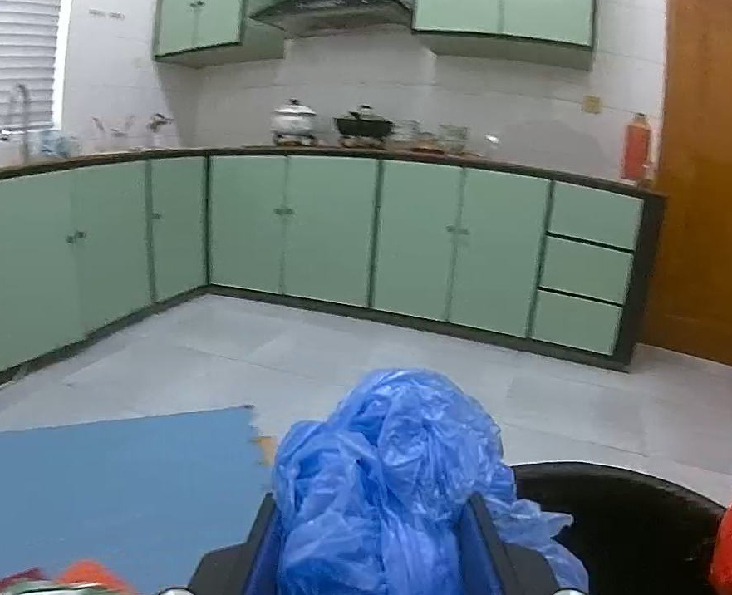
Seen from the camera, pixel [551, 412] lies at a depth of 1.61 m.
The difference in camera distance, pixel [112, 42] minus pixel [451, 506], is 2.21 m.
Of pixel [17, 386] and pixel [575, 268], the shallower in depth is pixel [17, 386].
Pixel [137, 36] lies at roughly 2.46 m from the camera.
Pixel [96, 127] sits 2.34 m from the camera.
